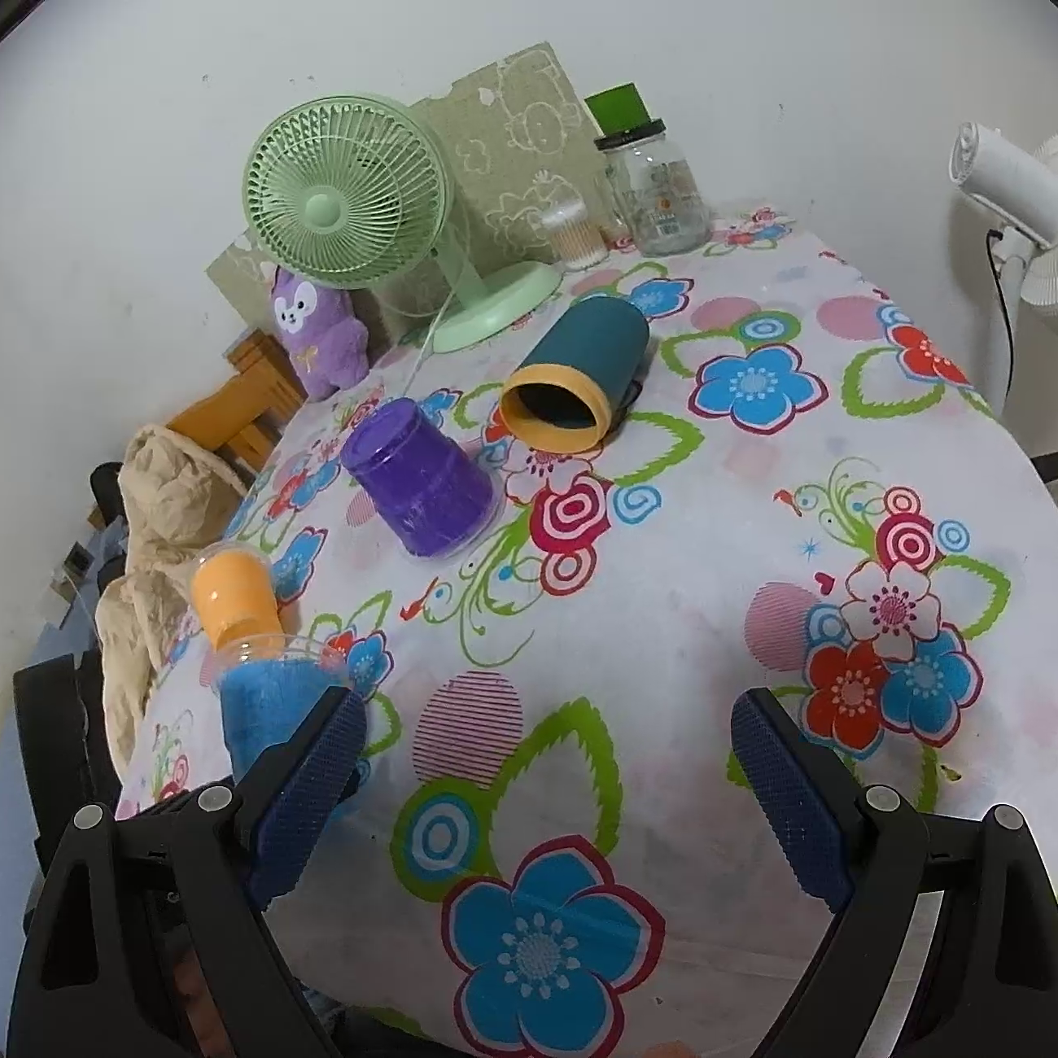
open gripper how much for the purple cup?
[1] 6 centimetres [2] 9 centimetres [3] 14 centimetres [4] 22 centimetres

1

Which is further into the scene, the green table fan or the purple cup?
[1] the green table fan [2] the purple cup

1

Camera distance of the purple plush toy?
[1] 83 centimetres [2] 57 centimetres

2

